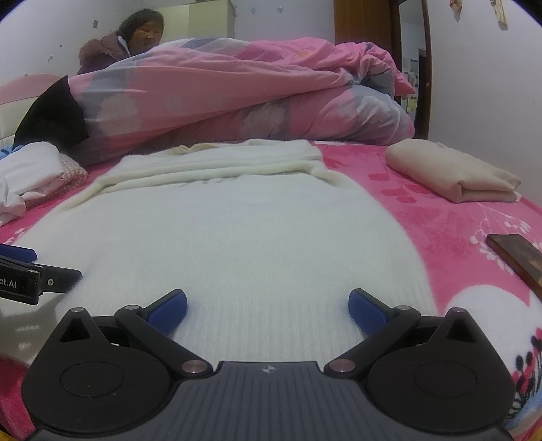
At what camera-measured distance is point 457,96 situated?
1132 mm

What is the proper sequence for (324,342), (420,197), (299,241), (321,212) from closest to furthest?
(324,342) < (299,241) < (321,212) < (420,197)

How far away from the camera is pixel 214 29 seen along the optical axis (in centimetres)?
161.7

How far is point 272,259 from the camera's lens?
7.08 inches

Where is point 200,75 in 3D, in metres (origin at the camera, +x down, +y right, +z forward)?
(-0.361, -0.163, 0.486)

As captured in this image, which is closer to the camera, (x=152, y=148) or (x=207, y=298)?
(x=207, y=298)

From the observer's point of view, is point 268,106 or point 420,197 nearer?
point 420,197

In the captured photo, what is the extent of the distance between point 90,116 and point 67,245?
498mm

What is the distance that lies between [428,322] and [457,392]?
40 millimetres

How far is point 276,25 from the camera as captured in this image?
188.1 centimetres

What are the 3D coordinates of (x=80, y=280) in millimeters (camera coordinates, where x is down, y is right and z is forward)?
(33, -135, 140)

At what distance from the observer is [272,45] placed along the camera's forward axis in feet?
1.834

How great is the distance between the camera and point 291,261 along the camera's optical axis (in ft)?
0.581

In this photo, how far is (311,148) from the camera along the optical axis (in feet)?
1.449

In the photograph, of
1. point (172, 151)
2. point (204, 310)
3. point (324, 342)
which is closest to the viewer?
point (324, 342)

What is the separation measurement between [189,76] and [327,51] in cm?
45.5

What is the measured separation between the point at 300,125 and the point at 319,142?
7.1 cm

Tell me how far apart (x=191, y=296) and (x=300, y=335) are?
67 mm

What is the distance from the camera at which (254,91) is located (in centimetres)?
56.5

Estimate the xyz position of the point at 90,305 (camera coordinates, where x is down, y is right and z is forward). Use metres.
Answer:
(0.043, -0.109, 0.120)

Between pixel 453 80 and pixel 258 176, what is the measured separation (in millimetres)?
1703

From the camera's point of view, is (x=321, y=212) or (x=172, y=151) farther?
(x=172, y=151)

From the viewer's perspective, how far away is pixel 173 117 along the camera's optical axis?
1.822 feet
